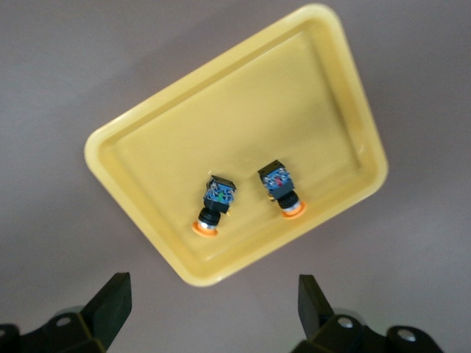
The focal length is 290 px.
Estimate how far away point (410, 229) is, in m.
0.475
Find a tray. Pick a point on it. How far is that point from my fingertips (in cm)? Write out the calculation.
Where the fingertips would meet: pixel (218, 281), depth ≈ 16.4 cm
Tray: pixel (309, 95), depth ≈ 37.0 cm
Ahead = object depth - fingertip depth = 37.0 - 16.4 = 20.6 cm
Right of the fingertips ≈ 10.5 cm
Down from the fingertips ≈ -16.6 cm
Straight-line distance = √(ahead² + right² + down²) = √(20.6² + 10.5² + (-16.6)²) = 28.5 cm
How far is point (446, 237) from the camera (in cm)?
49.5
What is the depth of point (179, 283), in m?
0.439
